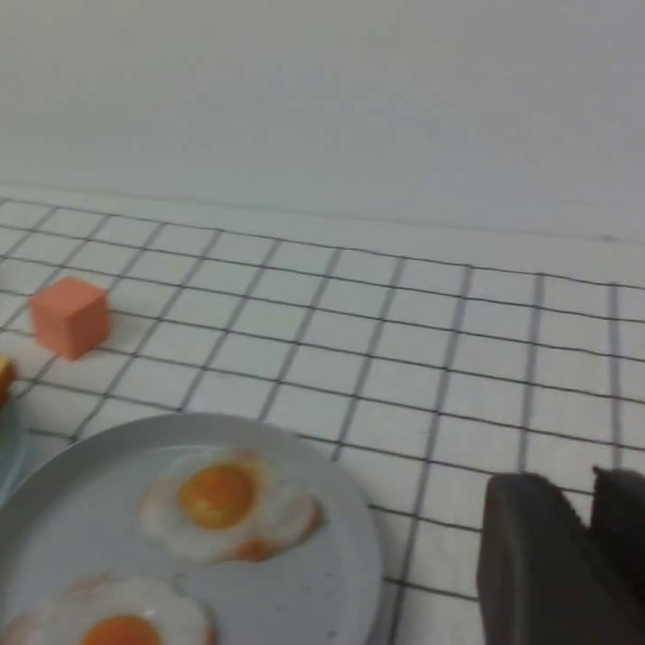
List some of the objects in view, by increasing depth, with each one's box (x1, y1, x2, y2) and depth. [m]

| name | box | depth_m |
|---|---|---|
| fried egg | [139, 449, 321, 563] | 0.400 |
| red cube | [30, 277, 111, 360] | 0.499 |

